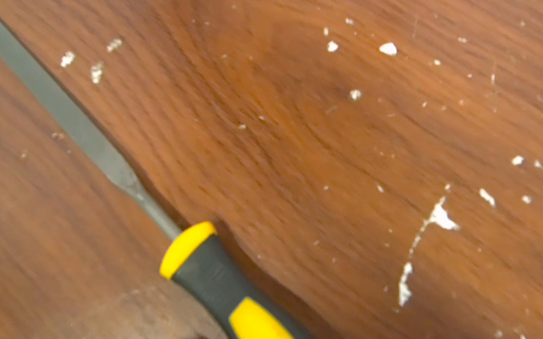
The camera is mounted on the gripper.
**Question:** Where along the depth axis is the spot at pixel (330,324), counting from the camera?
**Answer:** about 10.6 cm

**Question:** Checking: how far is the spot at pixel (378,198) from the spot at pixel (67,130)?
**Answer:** about 9.8 cm

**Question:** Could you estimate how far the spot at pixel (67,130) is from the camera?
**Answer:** about 11.8 cm

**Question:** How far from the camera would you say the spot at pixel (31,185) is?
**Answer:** about 11.2 cm

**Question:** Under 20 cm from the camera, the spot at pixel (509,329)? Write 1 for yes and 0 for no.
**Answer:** 1

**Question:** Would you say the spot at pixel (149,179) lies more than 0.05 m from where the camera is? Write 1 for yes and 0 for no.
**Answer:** 1

